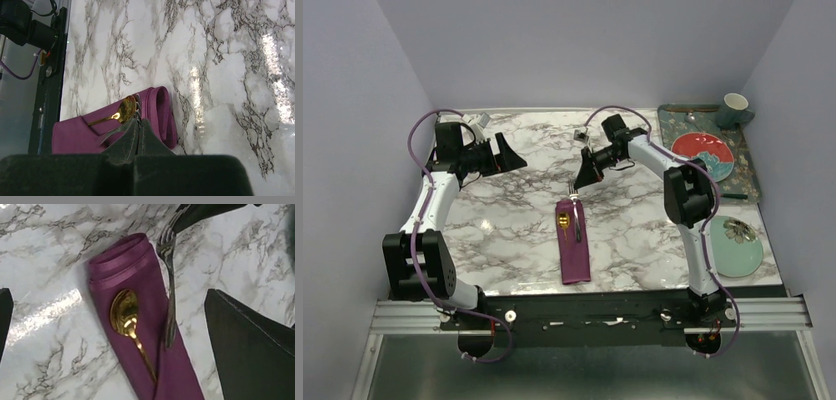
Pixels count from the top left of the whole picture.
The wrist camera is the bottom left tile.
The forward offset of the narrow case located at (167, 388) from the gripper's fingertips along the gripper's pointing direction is 5.9 centimeters.
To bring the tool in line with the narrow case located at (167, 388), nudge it right.
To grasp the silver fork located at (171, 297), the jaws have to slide right.
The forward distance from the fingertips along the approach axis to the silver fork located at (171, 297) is 13.9 centimeters.
